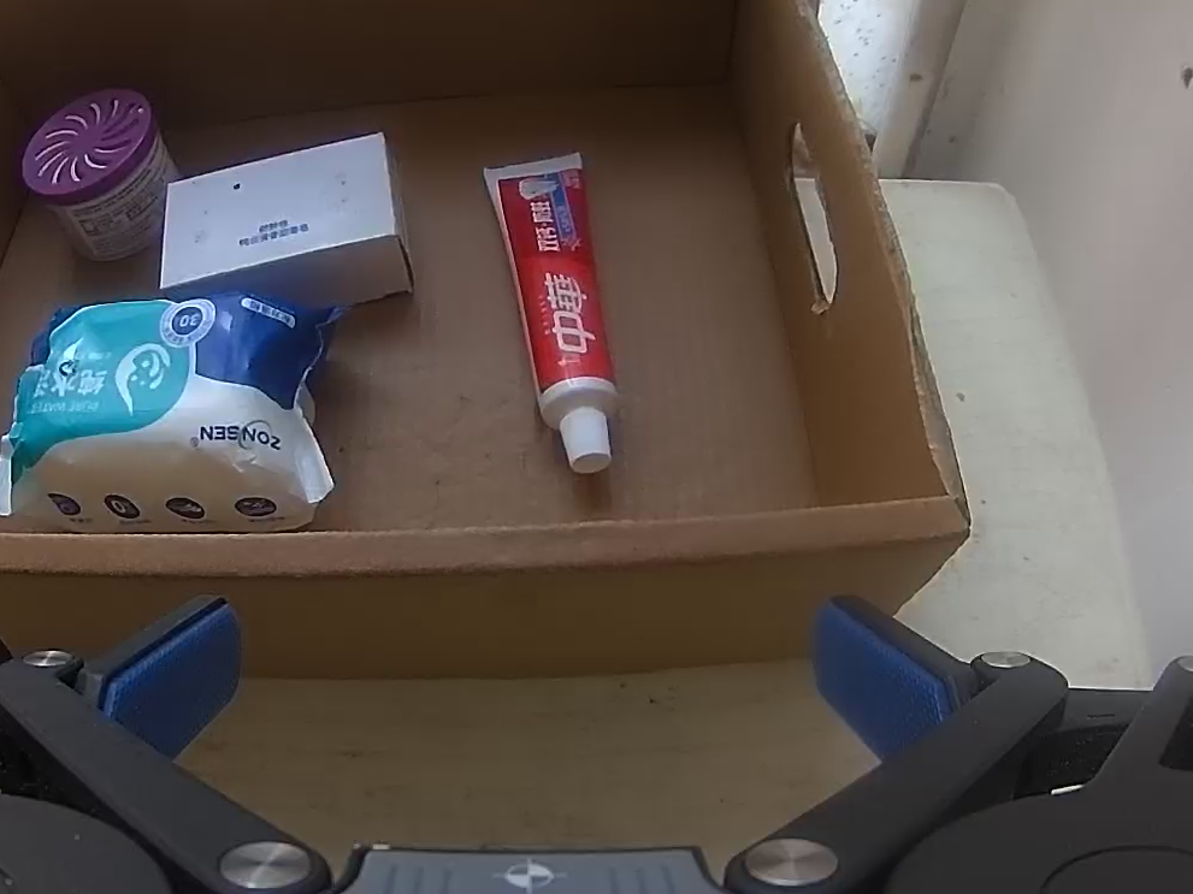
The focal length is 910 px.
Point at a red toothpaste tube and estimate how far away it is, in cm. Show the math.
Location: (559, 323)
Endpoints: (523, 323), (602, 310)
Span in pixels = sqrt((602 - 523)^2 + (323 - 310)^2) = 80 px
Real span: about 2.9 cm
Depth = focal length * real span / span in pixels = 910 * 2.9 / 80 = 33.0 cm
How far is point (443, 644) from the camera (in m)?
0.249
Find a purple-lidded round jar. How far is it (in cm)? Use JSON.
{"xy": [101, 172], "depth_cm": 34.0}
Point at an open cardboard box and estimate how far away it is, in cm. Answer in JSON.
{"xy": [346, 593], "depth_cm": 20.5}
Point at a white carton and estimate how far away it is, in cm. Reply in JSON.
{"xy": [285, 232], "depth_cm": 33.2}
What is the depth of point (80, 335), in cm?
28.9
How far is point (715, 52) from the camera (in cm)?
38.4
